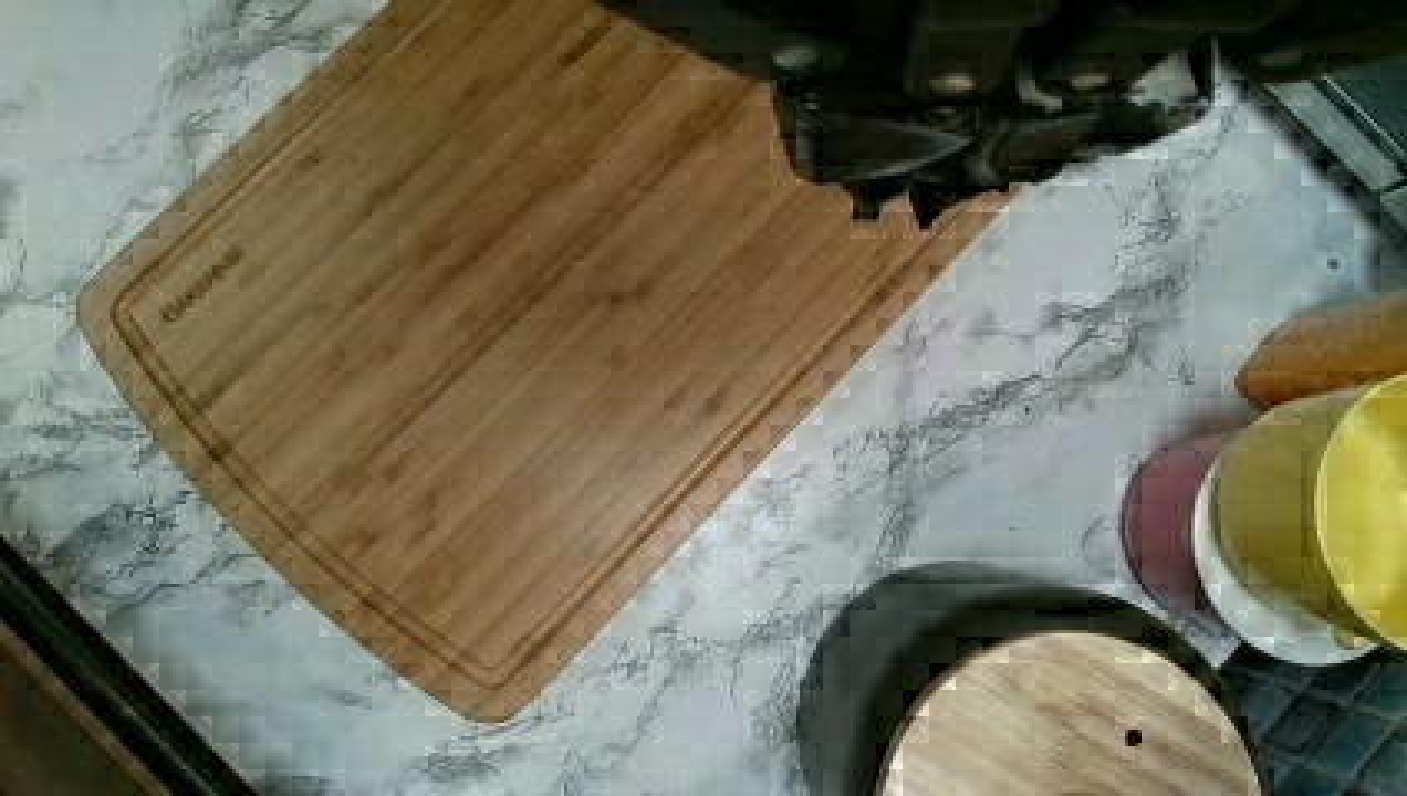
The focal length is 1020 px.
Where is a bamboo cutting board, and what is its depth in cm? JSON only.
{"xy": [479, 349], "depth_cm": 50.3}
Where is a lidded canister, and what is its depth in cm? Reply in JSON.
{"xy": [1073, 711], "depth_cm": 36.8}
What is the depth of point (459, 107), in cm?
51.5
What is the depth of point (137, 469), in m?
0.496
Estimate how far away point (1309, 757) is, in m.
0.457
